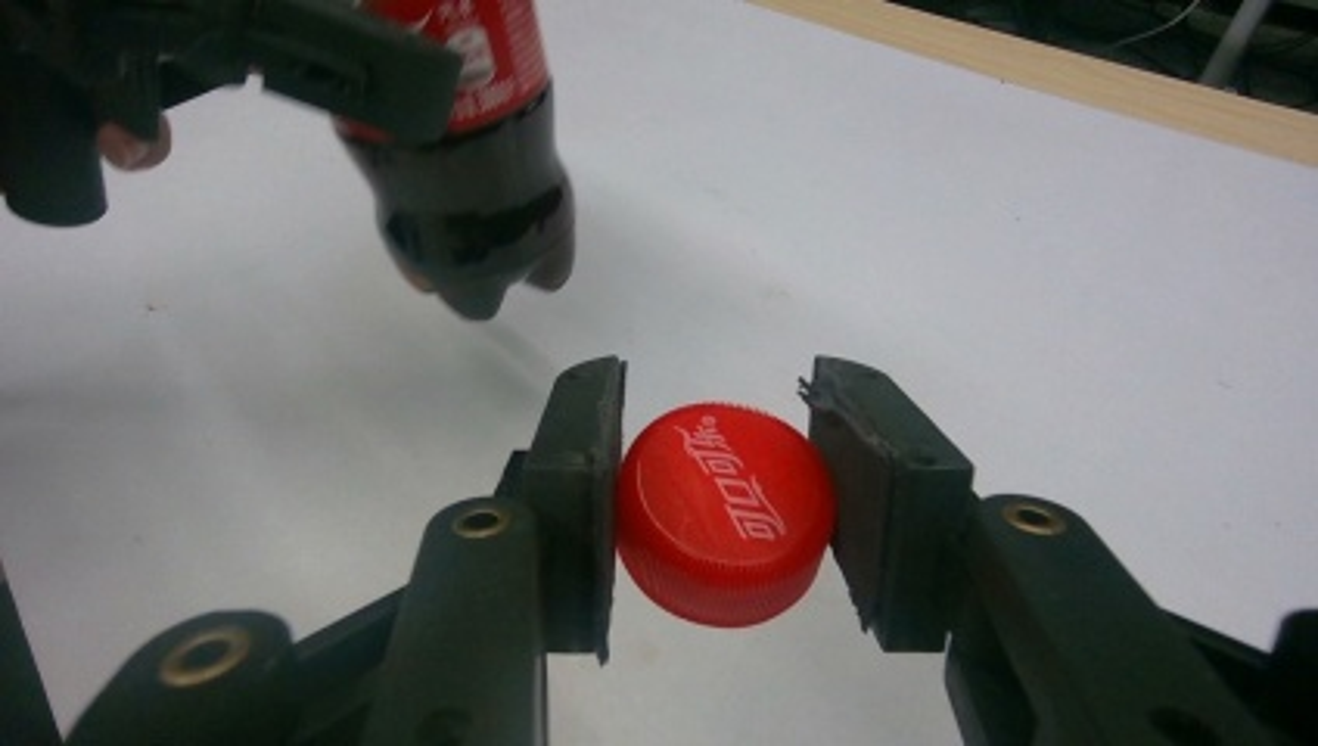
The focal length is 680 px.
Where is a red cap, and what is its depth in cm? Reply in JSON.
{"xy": [722, 511], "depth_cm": 7.5}
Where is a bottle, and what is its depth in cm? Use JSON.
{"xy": [474, 172], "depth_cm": 18.1}
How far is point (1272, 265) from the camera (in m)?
0.274
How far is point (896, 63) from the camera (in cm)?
40.4
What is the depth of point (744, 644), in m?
0.197
